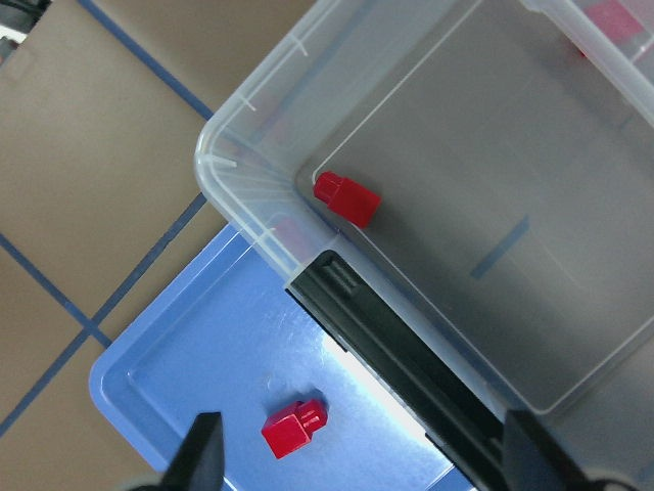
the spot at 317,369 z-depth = 45 cm
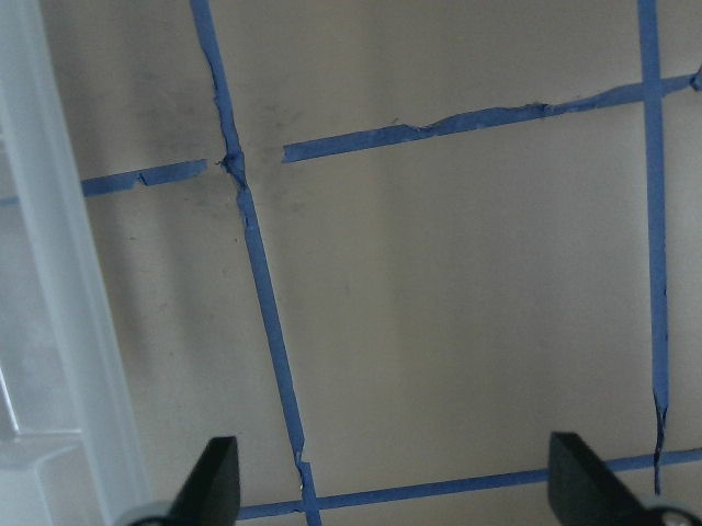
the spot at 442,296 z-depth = 32 cm
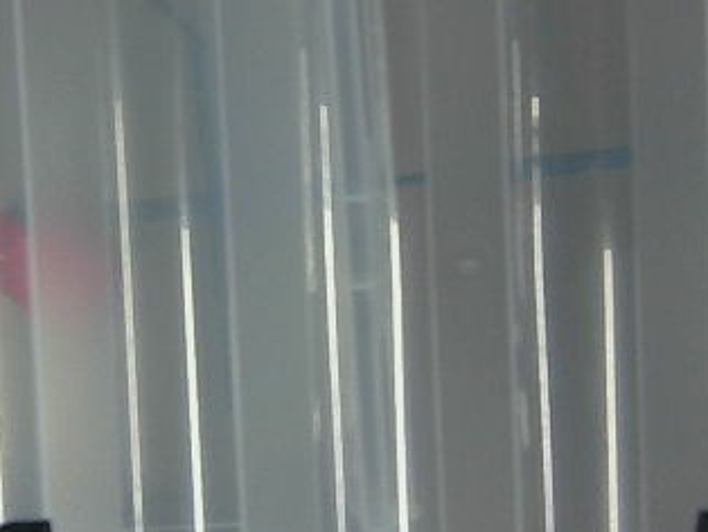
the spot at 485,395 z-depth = 33 cm
